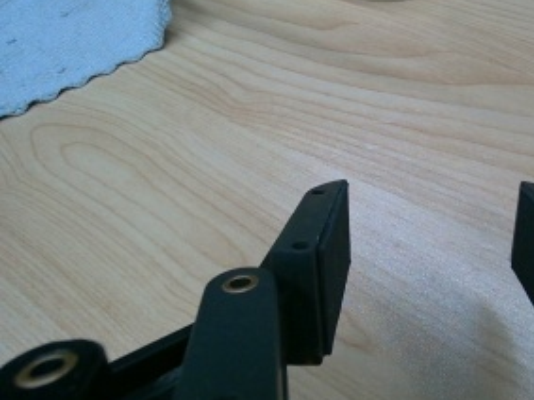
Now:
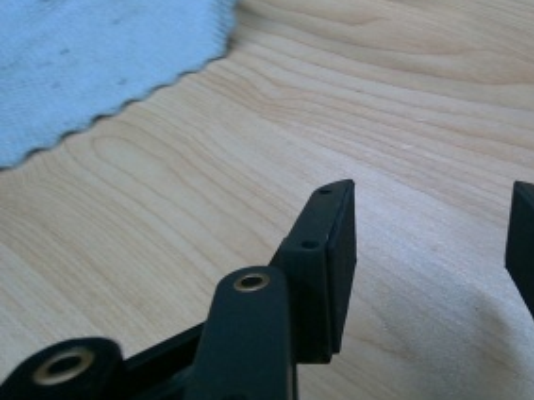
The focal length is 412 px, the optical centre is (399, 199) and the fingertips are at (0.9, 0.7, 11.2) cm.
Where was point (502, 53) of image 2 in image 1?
[468, 55]
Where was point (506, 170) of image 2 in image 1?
[468, 168]
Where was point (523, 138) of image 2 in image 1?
[485, 136]
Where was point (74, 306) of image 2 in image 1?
[41, 311]
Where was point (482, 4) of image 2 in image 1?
[450, 8]
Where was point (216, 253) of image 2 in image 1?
[183, 255]
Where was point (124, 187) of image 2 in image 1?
[94, 193]
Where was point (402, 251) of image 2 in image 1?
[366, 248]
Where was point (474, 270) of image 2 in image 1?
[446, 268]
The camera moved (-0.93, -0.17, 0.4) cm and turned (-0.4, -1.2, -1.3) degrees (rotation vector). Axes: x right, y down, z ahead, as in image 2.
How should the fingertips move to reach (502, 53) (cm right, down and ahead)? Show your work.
Match in image 1: (468, 55)
Lens distortion: small
With the camera's turn undone = (468, 55) rotated by (0.4, 1.2, 1.3) degrees = (480, 53)
Shift in x = 480 - 502 = -22 px
Pixels from centre = 480 - 399 = 81 px
Depth = (focal length * move right - pixels from centre * move ahead) / shift = (412 * (-0.93) - 81 * 0.4) / (-22) = (-383.16 - 32.4) / (-22) = -415.56 / (-22) = 18.9 cm
Right of the camera = (x - centre x) * depth / focal length = (502 - 399) * 18.9 / 412 = 4.7 cm
Down from the camera = (y - centre y) * depth / focal length = (53 - 199) * 18.9 / 412 = -6.7 cm
From the fingertips = (right, down, depth) - fingertips = (4.7, -6.7, 18.9) - (0.9, 0.7, 11.2) = (3.8, -7.4, 7.7) cm
Between the fingers? no
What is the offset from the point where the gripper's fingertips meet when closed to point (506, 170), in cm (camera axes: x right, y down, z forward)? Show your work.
Match in image 1: (468, 168)
Lens distortion: small
With the camera's turn undone = (468, 168) rotated by (0.4, 1.2, 1.3) degrees = (478, 167)
Shift in x = 478 - 506 = -28 px
Pixels from centre = 478 - 399 = 79 px
Depth = (focal length * move right - pixels from centre * move ahead) / shift = (412 * (-0.93) - 79 * 0.4) / (-28) = (-383.16 - 31.6) / (-28) = -414.76 / (-28) = 14.8 cm
Right of the camera = (x - centre x) * depth / focal length = (506 - 399) * 14.8 / 412 = 3.8 cm
Down from the camera = (y - centre y) * depth / focal length = (170 - 199) * 14.8 / 412 = -1.0 cm
From the fingertips = (right, down, depth) - fingertips = (3.8, -1.0, 14.8) - (0.9, 0.7, 11.2) = (2.9, -1.7, 3.6) cm
Between the fingers? no
